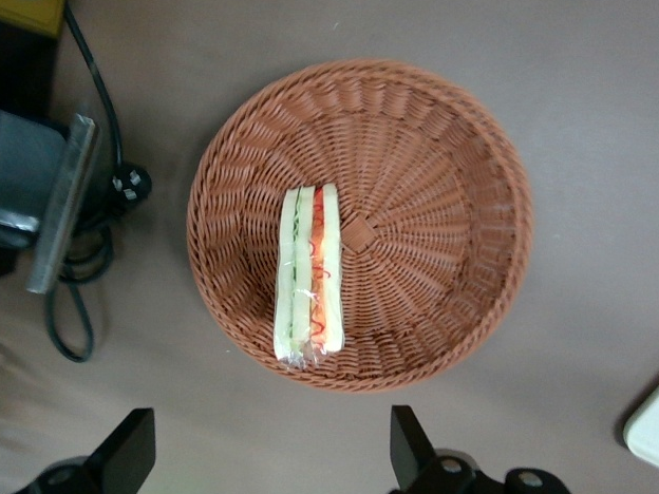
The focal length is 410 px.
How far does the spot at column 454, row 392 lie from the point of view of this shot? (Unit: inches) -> 17.6 inches
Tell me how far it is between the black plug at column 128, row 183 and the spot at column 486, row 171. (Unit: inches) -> 12.2 inches
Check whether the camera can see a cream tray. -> no
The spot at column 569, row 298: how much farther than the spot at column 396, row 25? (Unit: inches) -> 2.6 inches
